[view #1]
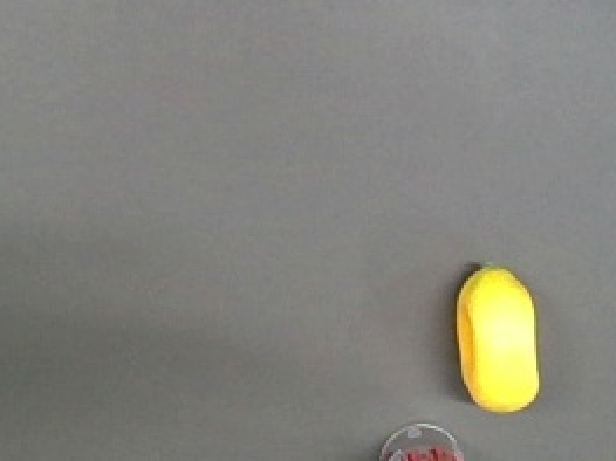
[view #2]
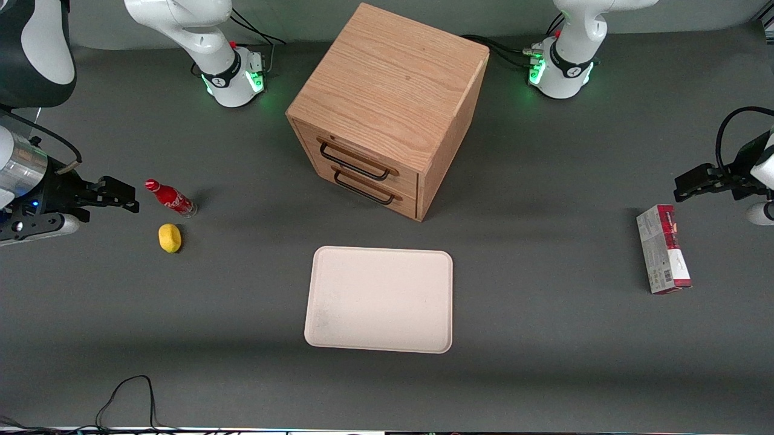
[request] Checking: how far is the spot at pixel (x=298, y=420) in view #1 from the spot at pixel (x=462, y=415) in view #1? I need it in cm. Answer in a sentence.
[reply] It comes to 10.4 centimeters.
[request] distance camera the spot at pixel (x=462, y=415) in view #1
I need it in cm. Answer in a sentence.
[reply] The camera is 58.0 centimeters from the spot at pixel (x=462, y=415) in view #1.
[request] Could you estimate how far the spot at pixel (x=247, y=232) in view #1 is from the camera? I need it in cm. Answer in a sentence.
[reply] That's 55.2 centimeters.
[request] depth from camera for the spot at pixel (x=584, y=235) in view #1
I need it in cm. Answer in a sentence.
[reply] I'd estimate 55.8 centimeters.
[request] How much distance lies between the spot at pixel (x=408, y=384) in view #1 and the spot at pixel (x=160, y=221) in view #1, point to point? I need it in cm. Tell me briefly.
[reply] About 18.6 centimeters apart.
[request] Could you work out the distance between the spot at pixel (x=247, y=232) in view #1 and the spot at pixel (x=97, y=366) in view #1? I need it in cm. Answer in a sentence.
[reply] It's about 12.8 centimeters.
